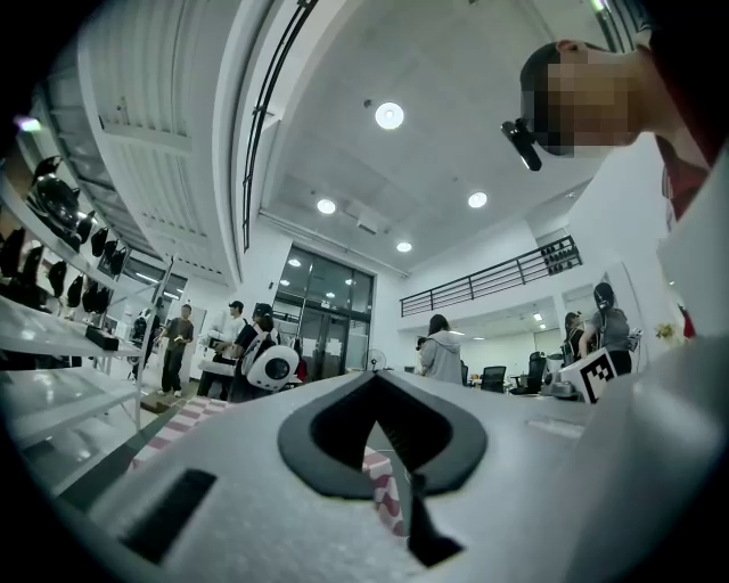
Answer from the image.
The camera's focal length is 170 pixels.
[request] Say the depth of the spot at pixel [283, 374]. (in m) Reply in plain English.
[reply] I'd estimate 1.10 m.
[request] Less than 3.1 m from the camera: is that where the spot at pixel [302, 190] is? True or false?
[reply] false
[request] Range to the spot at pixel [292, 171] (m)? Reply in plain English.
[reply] The depth is 4.10 m.
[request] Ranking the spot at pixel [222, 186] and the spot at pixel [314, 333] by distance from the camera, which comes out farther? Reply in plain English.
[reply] I think the spot at pixel [314, 333].
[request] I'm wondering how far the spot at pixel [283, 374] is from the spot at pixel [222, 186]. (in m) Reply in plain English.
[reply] Straight line: 1.96 m.
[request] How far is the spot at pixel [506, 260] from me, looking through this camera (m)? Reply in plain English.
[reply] It's roughly 3.95 m from the lens.
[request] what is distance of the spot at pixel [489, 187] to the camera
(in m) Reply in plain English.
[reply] About 3.80 m.
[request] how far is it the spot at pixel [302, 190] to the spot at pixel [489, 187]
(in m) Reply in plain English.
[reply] 5.49 m
